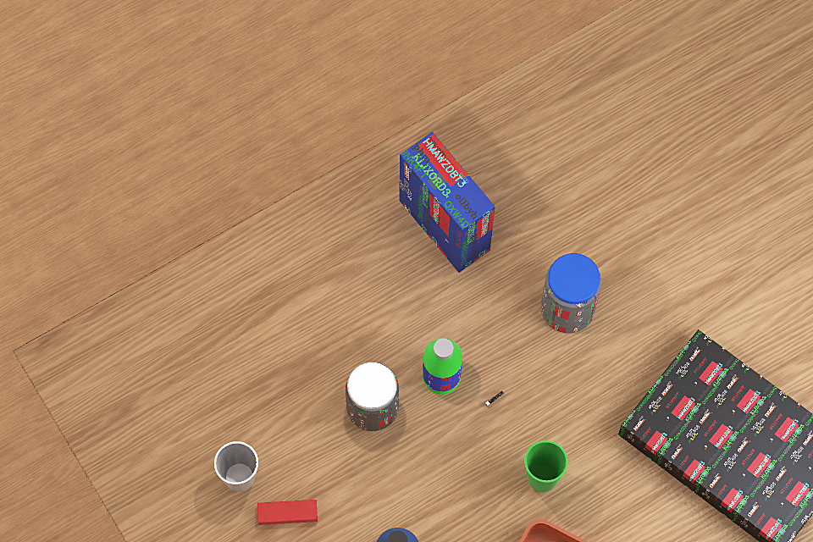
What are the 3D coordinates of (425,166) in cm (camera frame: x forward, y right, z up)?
(367.4, 2.9, 16.2)

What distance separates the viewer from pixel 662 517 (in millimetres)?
3688

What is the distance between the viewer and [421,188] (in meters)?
3.696

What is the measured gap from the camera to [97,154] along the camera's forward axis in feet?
15.876

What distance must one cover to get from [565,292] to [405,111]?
1298mm

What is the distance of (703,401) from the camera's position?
145.44 inches

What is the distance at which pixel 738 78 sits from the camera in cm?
394.3

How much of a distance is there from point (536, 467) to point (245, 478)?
0.455m

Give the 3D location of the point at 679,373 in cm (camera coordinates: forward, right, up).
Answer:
(371.0, 42.6, -16.1)

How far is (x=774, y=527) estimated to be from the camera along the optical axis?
3627 millimetres

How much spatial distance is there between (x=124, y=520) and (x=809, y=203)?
121.4 cm

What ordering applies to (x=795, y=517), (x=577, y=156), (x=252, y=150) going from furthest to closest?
(x=252, y=150) → (x=577, y=156) → (x=795, y=517)

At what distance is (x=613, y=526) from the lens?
3683 mm

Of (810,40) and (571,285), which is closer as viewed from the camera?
(571,285)

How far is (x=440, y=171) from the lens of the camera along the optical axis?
367.1 cm

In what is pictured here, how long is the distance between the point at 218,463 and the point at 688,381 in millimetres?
741

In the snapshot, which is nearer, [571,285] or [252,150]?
[571,285]
